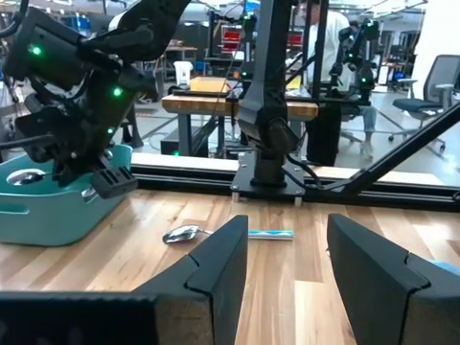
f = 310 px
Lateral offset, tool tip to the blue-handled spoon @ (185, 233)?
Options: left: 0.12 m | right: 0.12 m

left: 0.12 m

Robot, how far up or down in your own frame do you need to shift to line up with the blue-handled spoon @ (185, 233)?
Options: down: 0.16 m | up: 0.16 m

down: 0.16 m

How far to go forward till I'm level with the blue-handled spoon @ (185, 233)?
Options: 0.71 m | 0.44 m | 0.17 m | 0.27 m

0.27 m

